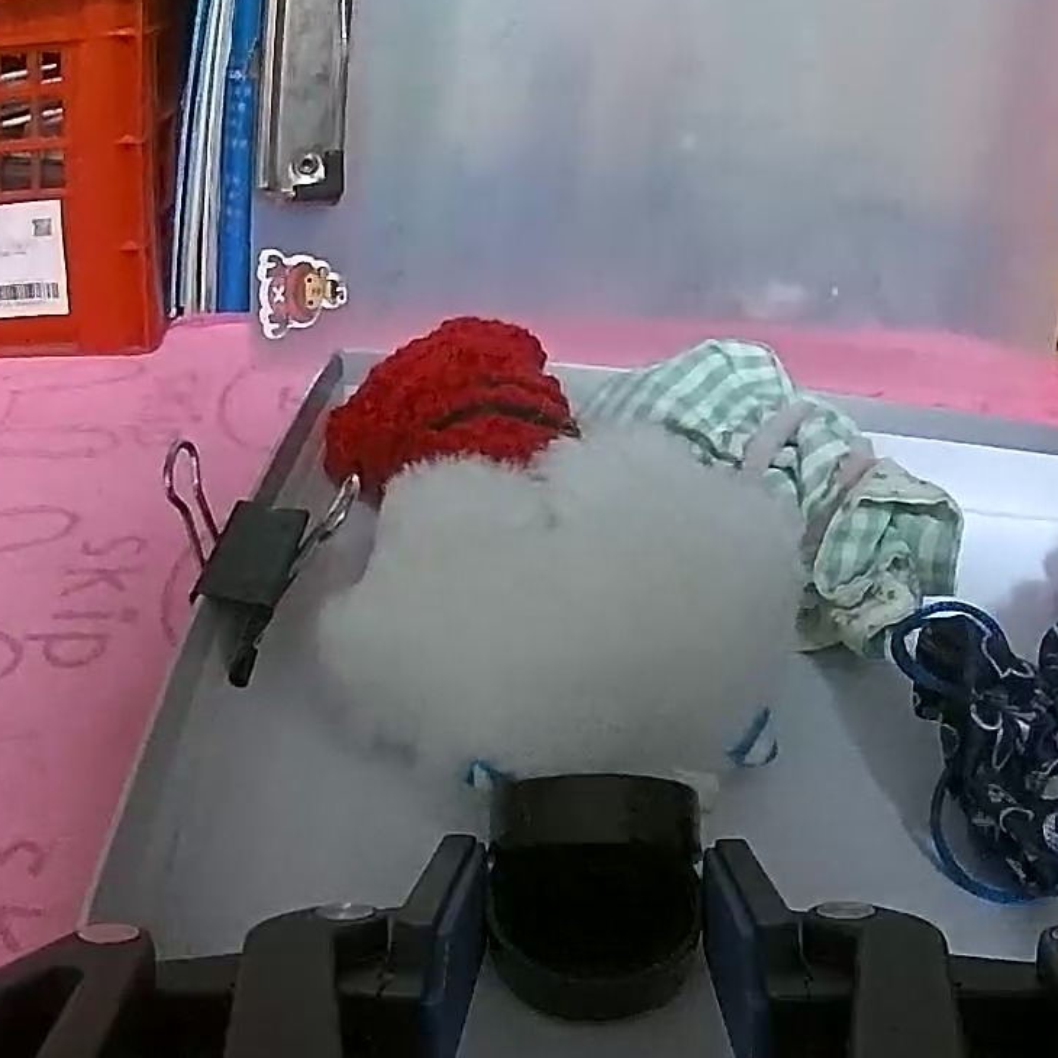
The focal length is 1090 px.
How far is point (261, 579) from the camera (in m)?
0.192
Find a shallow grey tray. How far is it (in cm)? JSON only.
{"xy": [202, 806], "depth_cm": 16.7}
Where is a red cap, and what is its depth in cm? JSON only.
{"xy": [450, 399], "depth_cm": 24.0}
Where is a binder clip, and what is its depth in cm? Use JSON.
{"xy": [252, 558], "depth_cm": 19.5}
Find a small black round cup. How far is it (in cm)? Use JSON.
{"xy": [590, 850], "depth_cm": 14.6}
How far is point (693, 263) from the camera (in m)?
0.396
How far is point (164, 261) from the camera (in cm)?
36.7
